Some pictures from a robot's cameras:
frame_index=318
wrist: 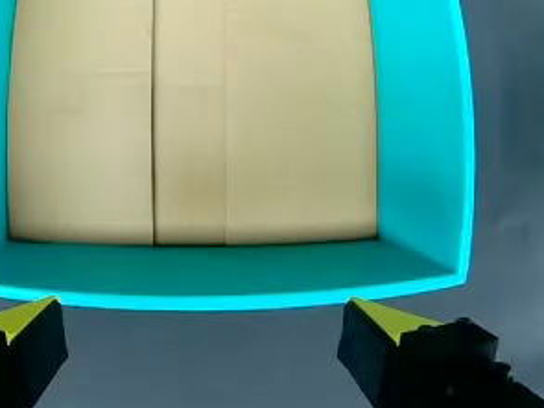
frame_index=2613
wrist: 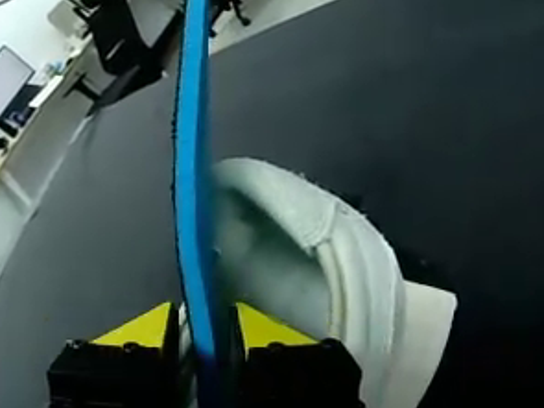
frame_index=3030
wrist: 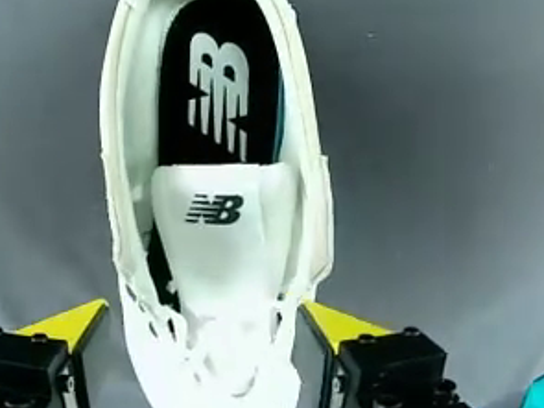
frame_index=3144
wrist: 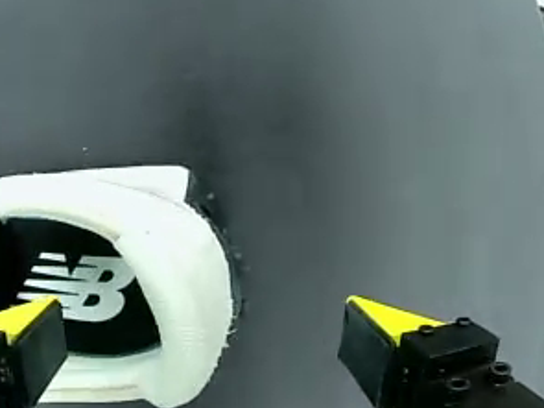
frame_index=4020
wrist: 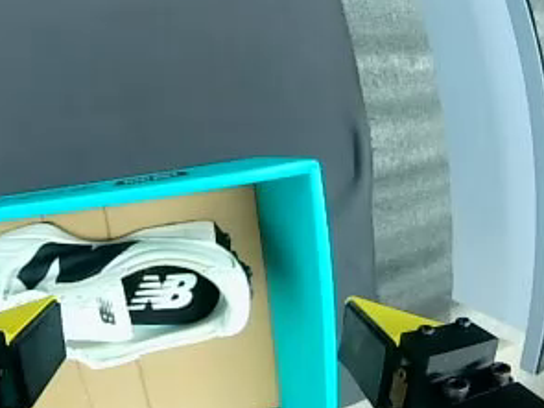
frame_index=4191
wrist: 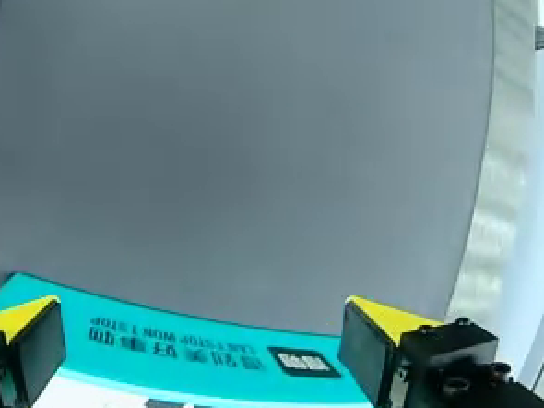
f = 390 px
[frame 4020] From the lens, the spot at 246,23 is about 36.4 cm away.
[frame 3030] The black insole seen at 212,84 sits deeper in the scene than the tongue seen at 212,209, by 3.0 cm.
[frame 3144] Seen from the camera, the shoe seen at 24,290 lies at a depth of 14.4 cm.
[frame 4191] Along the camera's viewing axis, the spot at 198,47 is 32.9 cm out.
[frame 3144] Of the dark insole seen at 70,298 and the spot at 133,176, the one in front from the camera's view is the dark insole seen at 70,298.
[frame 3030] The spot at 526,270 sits 25.7 cm from the camera.
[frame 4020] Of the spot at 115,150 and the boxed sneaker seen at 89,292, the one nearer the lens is the boxed sneaker seen at 89,292.
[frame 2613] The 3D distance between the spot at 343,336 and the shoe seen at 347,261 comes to 2.3 cm.
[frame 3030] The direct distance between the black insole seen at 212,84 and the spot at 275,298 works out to 9.7 cm.
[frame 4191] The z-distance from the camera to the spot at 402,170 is 41.7 cm.
